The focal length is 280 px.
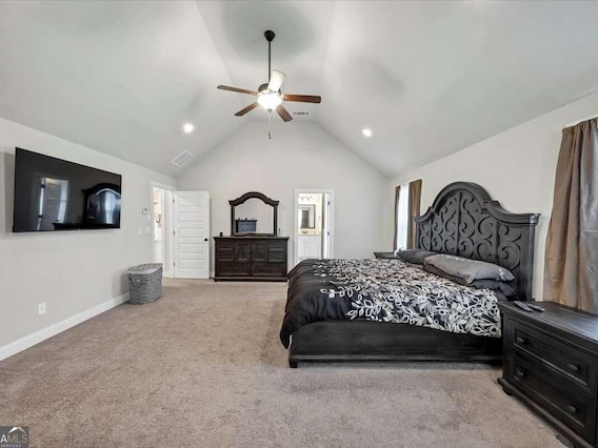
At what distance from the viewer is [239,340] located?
10.1 feet

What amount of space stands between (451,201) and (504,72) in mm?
1902

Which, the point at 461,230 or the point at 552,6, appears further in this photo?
the point at 461,230

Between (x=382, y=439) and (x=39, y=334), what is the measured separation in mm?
3590

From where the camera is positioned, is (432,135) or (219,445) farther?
(432,135)

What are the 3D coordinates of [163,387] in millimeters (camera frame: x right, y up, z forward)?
(-1082, -1310, 2215)

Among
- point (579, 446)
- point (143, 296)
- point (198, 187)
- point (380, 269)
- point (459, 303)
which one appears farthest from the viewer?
point (198, 187)

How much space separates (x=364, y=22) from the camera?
2719mm

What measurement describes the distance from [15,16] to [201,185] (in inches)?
176

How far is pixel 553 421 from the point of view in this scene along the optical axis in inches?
68.9

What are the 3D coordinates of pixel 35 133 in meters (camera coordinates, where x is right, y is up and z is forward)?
(-2.86, 0.99, 3.00)

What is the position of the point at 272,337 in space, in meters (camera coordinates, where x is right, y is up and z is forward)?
(-0.31, -1.30, 3.17)

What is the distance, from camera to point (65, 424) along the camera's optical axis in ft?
5.91

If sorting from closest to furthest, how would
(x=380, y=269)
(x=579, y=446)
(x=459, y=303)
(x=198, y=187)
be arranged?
(x=579, y=446) → (x=459, y=303) → (x=380, y=269) → (x=198, y=187)

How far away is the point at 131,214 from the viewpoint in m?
4.76

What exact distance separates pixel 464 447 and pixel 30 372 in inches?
134

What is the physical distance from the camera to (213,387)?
7.29 ft

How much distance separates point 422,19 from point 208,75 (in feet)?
9.69

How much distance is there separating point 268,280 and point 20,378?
13.5ft

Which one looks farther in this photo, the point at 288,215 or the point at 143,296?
the point at 288,215

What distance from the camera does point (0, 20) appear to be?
2061mm

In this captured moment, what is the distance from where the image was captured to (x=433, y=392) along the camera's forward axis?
2.16 meters

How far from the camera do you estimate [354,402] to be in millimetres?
2033
